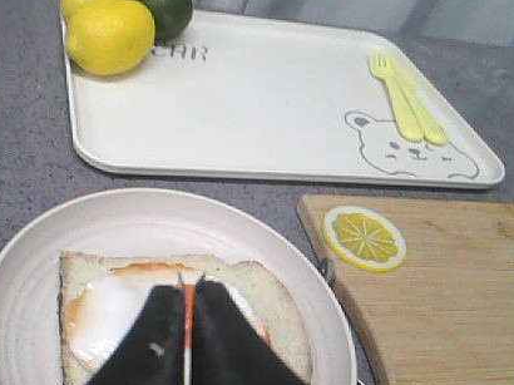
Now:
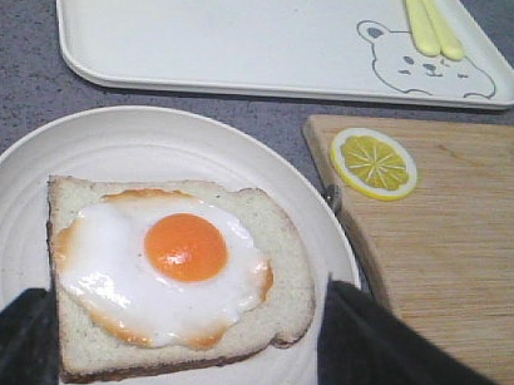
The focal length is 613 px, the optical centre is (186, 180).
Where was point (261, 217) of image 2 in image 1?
[258, 287]
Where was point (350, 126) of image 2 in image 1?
[341, 204]
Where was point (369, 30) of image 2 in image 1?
[356, 120]
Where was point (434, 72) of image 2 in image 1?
[419, 155]
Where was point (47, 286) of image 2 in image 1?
[56, 354]
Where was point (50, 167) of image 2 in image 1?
[62, 244]
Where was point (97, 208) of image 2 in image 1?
[105, 280]
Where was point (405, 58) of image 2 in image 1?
[391, 143]
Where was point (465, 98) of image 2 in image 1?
[450, 178]
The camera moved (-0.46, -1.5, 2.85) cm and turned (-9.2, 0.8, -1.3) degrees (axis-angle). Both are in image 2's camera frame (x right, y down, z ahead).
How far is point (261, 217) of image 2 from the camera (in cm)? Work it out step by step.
Same point in image 1: (258, 287)
Lens distortion: small
Without the rotation = (258, 287) rotated by (9.2, -0.8, 1.3) degrees = (247, 189)
Shift in y = 189 − 217 = -28 px
Pixels from centre = 189 − 180 = 9 px
Depth = (focal length × move down − pixels from centre × move ahead) ÷ shift = (613 × (-1.5) − 9 × 2.85) ÷ (-28) = (-919.5 − 25.65) ÷ (-28) = -945.15 ÷ (-28) = 33.8 cm
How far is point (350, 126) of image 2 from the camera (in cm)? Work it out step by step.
Same point in image 1: (341, 204)
Lens distortion: small
Without the rotation = (341, 204) rotated by (9.2, -0.8, 1.3) degrees = (333, 109)
Shift in x = 333 − 350 = -17 px
Pixels from centre = 333 − 186 = 147 px
Depth = (focal length × move right − pixels from centre × move ahead) ÷ shift = (613 × (-0.46) − 147 × 2.85) ÷ (-17) = (-281.98 − 418.95) ÷ (-17) = -700.93 ÷ (-17) = 41.2 cm
